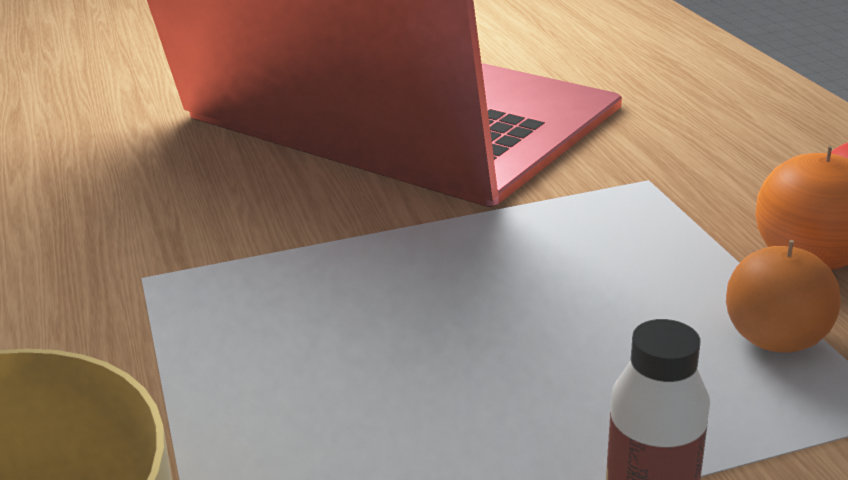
Q: What distance is the surface at <479, 182> from the camera at? A rough figure will do.
A: 81 centimetres or so.
Q: Out of the surface at <181, 340> and the laptop seen at <375, 89>, which one is the farther away?
A: The laptop seen at <375, 89> sits farther back.
Q: What is the true 3D distance from the laptop seen at <375, 89> to the bottle seen at <659, 407>? A rough figure will do.
A: Just about 40 centimetres.
Q: In this image, is the bottle seen at <659, 407> over 30 centimetres away from the camera? True or false?
A: True
Q: Distance of the surface at <172, 97> from the lens? A rough figure will do.
A: Approximately 102 centimetres.
Q: How far are the surface at <336, 110> and the surface at <814, 23> from each other? A rough figure will do.
A: Roughly 248 centimetres.
Q: Is the surface at <814, 23> or the surface at <686, 326> the nearer one?
A: It's the surface at <686, 326>.
Q: I'd like the distance from the camera to the surface at <336, 110>. A rough figure will do.
A: It's 85 centimetres away.
